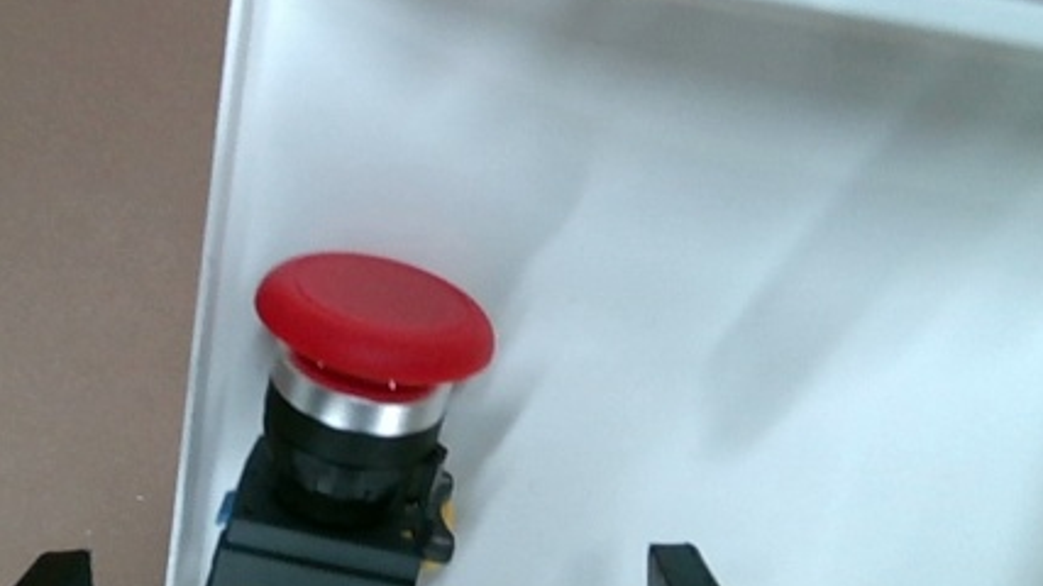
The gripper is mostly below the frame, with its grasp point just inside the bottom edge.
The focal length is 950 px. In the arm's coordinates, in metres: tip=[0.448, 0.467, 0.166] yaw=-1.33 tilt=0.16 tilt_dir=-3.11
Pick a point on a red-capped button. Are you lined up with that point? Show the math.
Red-capped button: pixel (365, 321)
Where the gripper would land: (391, 419)
Gap right in the image ≈ -0.006 m
Gap up in the image ≈ 0.022 m
Image right, in the arm's axes = (cos(yaw), sin(yaw)) = (cos(-1.33), sin(-1.33)) = (0.238, -0.971)
Image up, in the arm's axes = (-sin(yaw), cos(yaw)) = (0.971, 0.238)
Move = gap right × image right + gap up × image up = -0.006 × (0.238, -0.971) + 0.022 × (0.971, 0.238) = (0.020, 0.011) m
Target = tip + move = (0.448, 0.467) + (0.020, 0.011) = (0.468, 0.478) m
Distance to move = √(0.020² + 0.011²) = 0.023 m
Lined up (within 0.02 m)? 0.023 ≥ 0.02, so no
